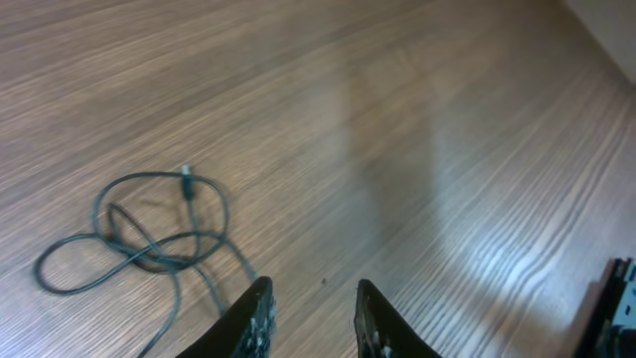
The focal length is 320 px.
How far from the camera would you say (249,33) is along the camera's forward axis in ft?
1.23

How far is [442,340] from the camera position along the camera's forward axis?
343mm

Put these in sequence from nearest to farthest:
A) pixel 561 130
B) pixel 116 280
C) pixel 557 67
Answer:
pixel 116 280
pixel 561 130
pixel 557 67

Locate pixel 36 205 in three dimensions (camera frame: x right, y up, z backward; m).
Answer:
(-0.226, -0.020, -0.255)

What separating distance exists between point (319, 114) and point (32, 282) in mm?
297

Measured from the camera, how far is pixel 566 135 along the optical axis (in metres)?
0.53

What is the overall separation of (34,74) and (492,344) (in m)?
0.54

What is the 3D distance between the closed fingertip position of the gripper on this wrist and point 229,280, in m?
0.22

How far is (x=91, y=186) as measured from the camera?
0.896 ft

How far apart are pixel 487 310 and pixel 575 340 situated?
0.474ft

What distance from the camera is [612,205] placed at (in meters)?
0.52

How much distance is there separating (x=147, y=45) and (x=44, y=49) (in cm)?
8.6

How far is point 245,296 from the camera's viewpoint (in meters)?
0.08

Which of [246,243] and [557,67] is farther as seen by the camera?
[557,67]

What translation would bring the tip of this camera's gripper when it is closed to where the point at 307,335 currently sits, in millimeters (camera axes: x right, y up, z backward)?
(-9, -110, -202)

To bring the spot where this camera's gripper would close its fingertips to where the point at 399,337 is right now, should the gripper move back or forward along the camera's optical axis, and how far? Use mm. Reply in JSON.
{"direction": "back", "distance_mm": 34}

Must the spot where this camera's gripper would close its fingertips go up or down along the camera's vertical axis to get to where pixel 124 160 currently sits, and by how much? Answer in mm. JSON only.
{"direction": "up", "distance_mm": 51}

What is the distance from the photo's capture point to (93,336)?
24.4cm

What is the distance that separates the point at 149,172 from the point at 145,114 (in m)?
0.06

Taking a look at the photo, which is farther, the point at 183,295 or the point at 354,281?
the point at 354,281

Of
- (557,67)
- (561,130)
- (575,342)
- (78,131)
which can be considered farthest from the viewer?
(557,67)

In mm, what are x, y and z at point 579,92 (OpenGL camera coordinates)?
(478, 159, -583)

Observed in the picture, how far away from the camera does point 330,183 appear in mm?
352

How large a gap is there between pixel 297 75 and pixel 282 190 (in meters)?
0.14

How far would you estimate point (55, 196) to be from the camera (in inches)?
10.30

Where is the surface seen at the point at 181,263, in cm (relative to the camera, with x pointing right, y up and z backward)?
(-11.9, -7.2, -27.8)
